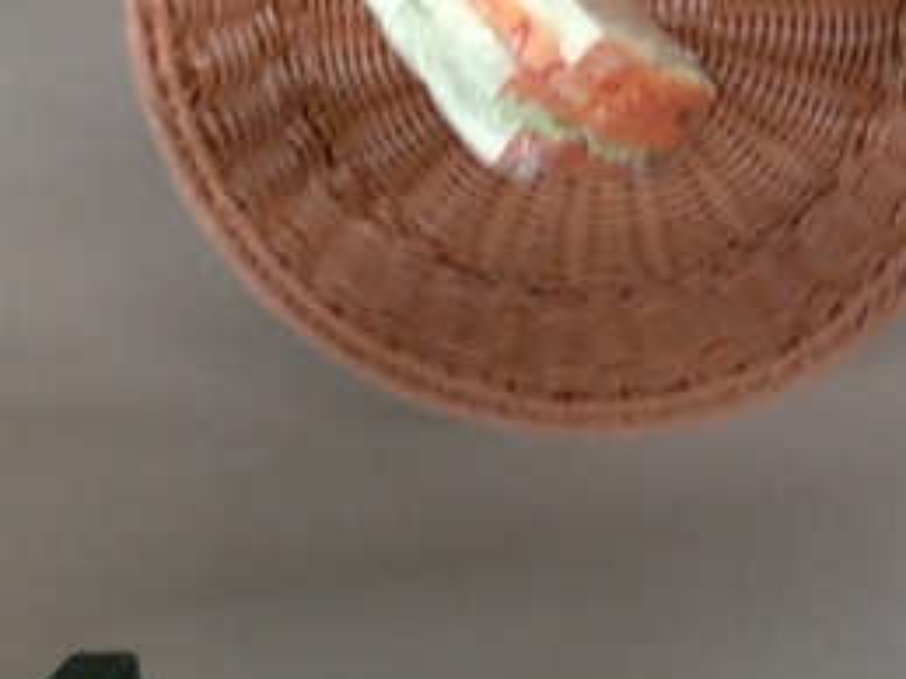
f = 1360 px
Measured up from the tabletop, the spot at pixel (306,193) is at 0.027 m.
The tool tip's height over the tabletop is 0.356 m.
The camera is 0.495 m above the tabletop.
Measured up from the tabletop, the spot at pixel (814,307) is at 0.044 m.
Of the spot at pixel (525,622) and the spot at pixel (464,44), the spot at pixel (525,622) is lower.
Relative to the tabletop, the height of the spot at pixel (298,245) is 0.042 m.
